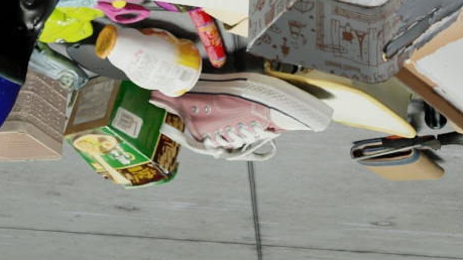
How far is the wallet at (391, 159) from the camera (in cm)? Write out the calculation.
Edge pixels: (352, 159), (441, 159)
Physical span ≈ 11.9 cm
Span in the image = 441 − 352 = 89 px
Focal length ≈ 930 px
Depth = focal length × physical span / span in the image = 930 × 11.9 / 89 = 124.3 cm
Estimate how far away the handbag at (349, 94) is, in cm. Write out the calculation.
Edge pixels: (263, 72), (412, 94)
Physical span ≈ 16.1 cm
Span in the image = √((412 − 263)² + (94 − 72)²) = 151 px
Depth = focal length × physical span / span in the image = 930 × 16.1 / 151 = 99.2 cm
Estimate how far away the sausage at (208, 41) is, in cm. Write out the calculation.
Edge pixels: (195, 8), (222, 67)
Physical span ≈ 6.6 cm
Span in the image = √((222 − 195)² + (67 − 8)²) = 65 px
Depth = focal length × physical span / span in the image = 930 × 6.6 / 65 = 94.4 cm
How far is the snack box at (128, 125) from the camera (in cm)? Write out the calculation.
Edge pixels: (69, 143), (177, 143)
Physical span ≈ 12.8 cm
Span in the image = 177 − 69 = 108 px
Depth = focal length × physical span / span in the image = 930 × 12.8 / 108 = 110.2 cm
